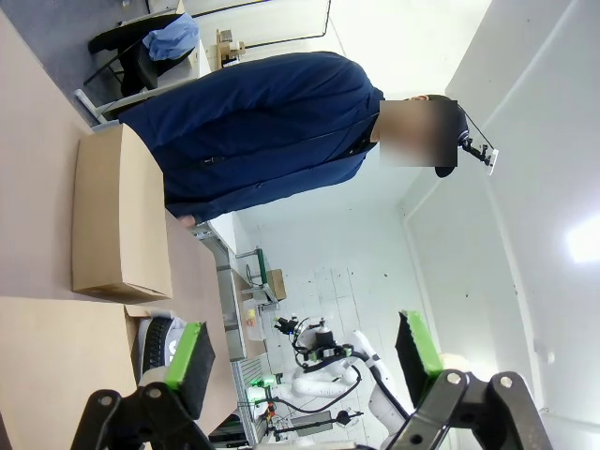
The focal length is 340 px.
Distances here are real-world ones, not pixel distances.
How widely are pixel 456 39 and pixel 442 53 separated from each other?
7.12 inches

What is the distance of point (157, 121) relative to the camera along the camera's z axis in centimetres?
69.6

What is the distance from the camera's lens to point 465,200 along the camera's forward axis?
2.671 meters

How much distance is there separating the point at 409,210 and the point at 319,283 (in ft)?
4.307

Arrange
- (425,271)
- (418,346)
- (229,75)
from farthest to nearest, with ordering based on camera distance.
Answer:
(425,271), (229,75), (418,346)

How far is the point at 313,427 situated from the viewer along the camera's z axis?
8.021ft

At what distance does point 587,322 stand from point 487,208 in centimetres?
121.6

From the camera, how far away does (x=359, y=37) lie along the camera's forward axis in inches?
90.52

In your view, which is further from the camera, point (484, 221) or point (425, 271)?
point (425, 271)

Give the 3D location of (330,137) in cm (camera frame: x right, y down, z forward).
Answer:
(7.6, -22.9, 81.8)

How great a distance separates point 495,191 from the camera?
227.7cm

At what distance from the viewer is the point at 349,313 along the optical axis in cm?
328.5

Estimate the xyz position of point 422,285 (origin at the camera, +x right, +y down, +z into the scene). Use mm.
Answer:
(1280, 579, 3371)

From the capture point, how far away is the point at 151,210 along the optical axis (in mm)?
517

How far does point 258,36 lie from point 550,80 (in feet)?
7.041

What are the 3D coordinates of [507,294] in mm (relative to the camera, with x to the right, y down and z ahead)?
(1542, 480, 2171)

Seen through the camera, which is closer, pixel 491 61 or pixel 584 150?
pixel 584 150

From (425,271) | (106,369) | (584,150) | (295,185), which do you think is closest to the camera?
(106,369)

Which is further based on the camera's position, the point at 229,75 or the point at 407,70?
the point at 407,70

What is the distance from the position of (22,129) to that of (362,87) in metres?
0.703

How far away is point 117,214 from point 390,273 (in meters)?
3.298

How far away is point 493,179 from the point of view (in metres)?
2.283

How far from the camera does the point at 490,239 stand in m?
2.361
